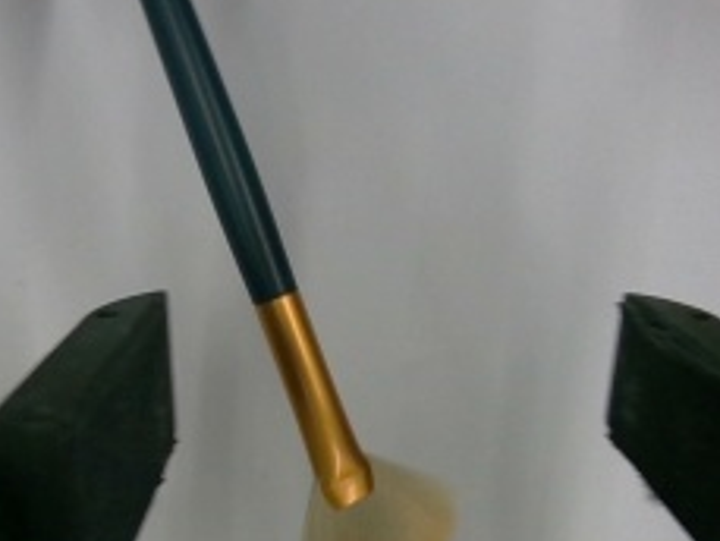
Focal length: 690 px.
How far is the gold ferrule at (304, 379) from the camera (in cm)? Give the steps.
Physical size ≈ 3.4 cm
Opposite edges: (271, 299), (355, 502)
Apparent size = √((355 − 271)² + (502 − 299)²) = 220 px
Distance from the camera = focal length × physical size / apparent size = 690 × 3.4 / 220 = 10.7 cm
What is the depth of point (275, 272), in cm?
10.1
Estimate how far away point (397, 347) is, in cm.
16.9
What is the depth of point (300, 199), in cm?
15.9
